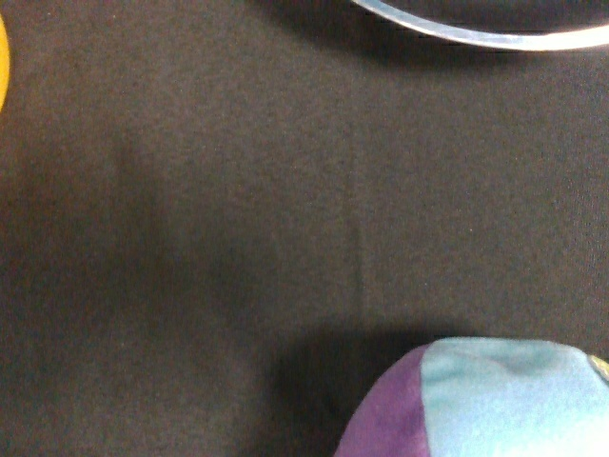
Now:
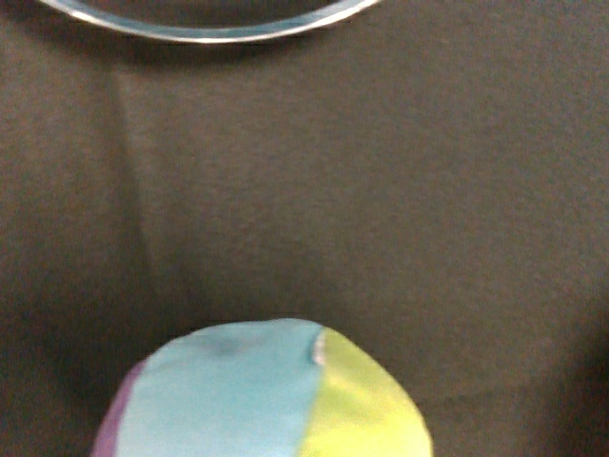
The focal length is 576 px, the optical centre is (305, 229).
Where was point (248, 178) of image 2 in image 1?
[473, 188]
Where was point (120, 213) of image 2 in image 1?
[338, 211]
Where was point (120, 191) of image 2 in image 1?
[341, 189]
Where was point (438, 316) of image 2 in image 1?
out of view
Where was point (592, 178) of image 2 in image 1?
out of view
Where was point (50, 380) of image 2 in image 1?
[251, 372]
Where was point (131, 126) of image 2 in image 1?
[360, 123]
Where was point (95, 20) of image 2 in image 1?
[387, 14]
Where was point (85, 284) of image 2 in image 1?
[296, 278]
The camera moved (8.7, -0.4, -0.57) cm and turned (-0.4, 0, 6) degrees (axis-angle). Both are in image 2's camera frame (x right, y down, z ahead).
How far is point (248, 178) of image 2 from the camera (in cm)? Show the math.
Match in image 1: (473, 188)
Lens distortion: small
With the camera's turn undone = (473, 188) rotated by (0.4, 0, -6) degrees = (468, 167)
Shift in x = 468 - 248 = 220 px
Pixels from centre = 468 - 305 = 163 px
Depth = (focal length * move right - pixels from centre * move ahead) / shift = (576 * 8.7 - 163 * (-0.57)) / 220 = (5011.2 - (-92.91)) / 220 = 5104.11 / 220 = 23.2 cm
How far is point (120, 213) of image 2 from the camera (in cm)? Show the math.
Match in image 1: (338, 211)
Lens distortion: small
With the camera's turn undone = (338, 211) rotated by (0.4, 0, -6) degrees = (336, 204)
Shift in x = 336 - 120 = 216 px
Pixels from centre = 336 - 305 = 31 px
Depth = (focal length * move right - pixels from centre * move ahead) / shift = (576 * 8.7 - 31 * (-0.57)) / 216 = (5011.2 - (-17.67)) / 216 = 5028.87 / 216 = 23.3 cm
